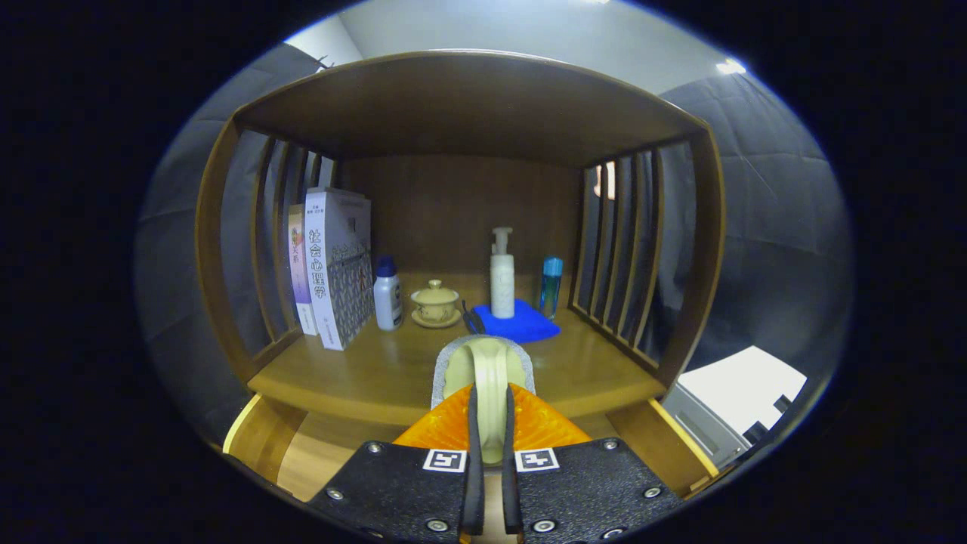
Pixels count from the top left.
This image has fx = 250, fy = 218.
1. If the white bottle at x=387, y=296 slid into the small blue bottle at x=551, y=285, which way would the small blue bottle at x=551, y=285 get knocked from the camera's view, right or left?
Right
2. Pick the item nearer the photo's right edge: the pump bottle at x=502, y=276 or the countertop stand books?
The pump bottle
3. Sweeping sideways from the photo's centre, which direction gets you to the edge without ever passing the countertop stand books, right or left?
Right
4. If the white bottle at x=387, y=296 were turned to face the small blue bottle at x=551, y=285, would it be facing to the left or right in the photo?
Right
